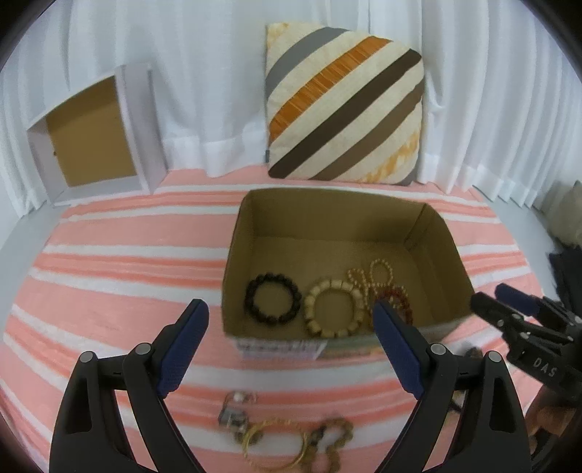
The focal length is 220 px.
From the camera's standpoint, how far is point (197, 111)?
40.6 cm

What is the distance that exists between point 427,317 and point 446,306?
0.033 metres

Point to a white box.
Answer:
(98, 134)

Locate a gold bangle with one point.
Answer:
[273,447]

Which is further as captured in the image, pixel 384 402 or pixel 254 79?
pixel 254 79

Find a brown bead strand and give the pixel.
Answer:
[335,437]

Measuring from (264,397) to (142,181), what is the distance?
47.7 centimetres

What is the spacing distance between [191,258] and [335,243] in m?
0.230

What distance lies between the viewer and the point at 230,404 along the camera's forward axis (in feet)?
0.600

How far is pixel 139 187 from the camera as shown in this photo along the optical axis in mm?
437

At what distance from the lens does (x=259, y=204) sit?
30.5cm

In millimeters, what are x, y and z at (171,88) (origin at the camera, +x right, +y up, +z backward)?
(-272, 348, -372)

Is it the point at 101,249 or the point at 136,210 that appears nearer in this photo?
the point at 101,249

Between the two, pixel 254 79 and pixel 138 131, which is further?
pixel 254 79

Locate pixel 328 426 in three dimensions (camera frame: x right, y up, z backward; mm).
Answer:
(39, -191, -166)

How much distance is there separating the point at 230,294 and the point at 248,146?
0.394 m

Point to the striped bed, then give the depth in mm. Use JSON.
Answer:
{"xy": [108, 262], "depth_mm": 297}

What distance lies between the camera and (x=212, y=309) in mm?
266

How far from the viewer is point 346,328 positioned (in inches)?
9.72

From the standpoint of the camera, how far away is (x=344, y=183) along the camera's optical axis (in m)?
0.500

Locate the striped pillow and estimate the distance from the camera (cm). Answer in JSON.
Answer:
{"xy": [342, 106], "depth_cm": 39.1}

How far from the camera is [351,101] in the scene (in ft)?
1.269
